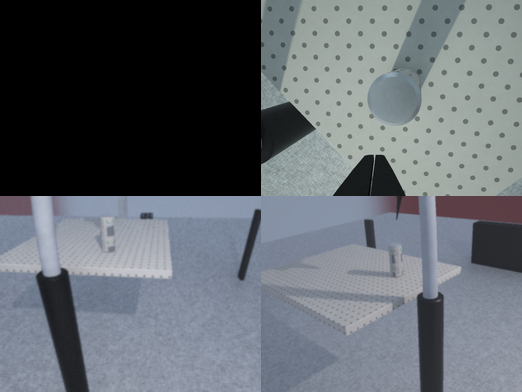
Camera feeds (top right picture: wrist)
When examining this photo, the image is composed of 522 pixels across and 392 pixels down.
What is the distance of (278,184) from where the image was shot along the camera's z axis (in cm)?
128.7

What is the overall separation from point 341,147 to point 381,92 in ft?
0.657

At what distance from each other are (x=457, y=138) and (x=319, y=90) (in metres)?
0.237

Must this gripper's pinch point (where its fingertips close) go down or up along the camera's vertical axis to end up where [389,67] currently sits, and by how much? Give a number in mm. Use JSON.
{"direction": "up", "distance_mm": 79}

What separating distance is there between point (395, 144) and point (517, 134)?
0.188m

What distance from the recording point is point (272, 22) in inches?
13.53

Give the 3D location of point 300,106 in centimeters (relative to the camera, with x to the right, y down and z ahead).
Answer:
(-15.4, 1.5, 36.2)

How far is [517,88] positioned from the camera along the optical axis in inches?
12.32

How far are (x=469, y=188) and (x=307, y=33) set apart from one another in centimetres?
36.2

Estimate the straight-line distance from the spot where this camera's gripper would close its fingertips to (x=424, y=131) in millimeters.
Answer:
238

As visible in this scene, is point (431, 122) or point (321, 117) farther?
point (321, 117)

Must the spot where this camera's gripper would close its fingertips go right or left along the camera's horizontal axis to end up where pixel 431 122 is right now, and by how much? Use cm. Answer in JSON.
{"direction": "right", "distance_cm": 7.2}

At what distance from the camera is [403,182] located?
36.1cm

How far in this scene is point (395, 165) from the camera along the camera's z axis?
358 millimetres

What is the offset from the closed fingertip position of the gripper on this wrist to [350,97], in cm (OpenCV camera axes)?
(-5.9, -3.2, 23.6)

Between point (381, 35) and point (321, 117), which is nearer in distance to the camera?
point (381, 35)

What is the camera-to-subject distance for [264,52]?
0.354 metres

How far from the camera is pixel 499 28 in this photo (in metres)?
0.302

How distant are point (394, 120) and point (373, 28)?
0.177 metres

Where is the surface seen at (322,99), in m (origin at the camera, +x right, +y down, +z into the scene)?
(-0.115, 0.002, 0.355)

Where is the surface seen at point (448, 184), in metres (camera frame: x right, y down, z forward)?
(0.094, 0.142, 0.351)

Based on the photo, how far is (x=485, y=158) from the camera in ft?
1.103

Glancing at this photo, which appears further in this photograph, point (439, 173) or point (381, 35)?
point (439, 173)

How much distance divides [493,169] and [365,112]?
0.224 m

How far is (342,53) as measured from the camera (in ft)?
1.107
